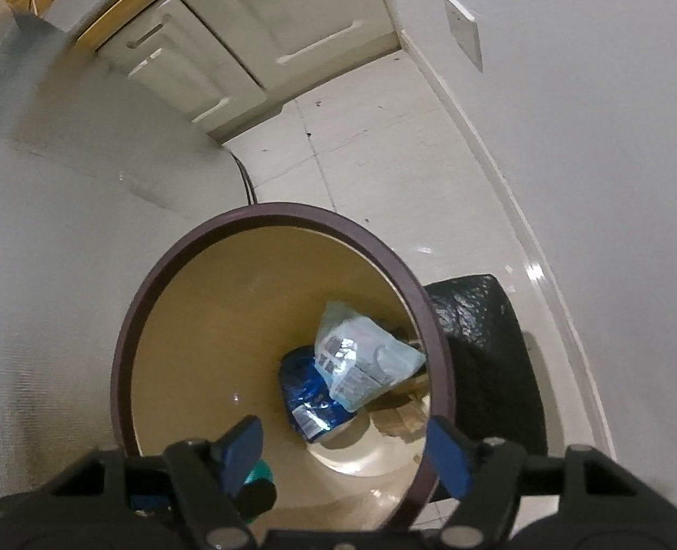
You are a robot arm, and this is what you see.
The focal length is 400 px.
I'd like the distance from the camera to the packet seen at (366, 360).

about 375 mm

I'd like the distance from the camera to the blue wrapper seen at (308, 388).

about 428 mm

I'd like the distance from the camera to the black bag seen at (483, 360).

about 428 mm

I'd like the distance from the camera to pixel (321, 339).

about 390 mm

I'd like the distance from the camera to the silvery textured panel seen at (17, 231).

about 335 mm

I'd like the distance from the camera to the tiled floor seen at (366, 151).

about 842 mm

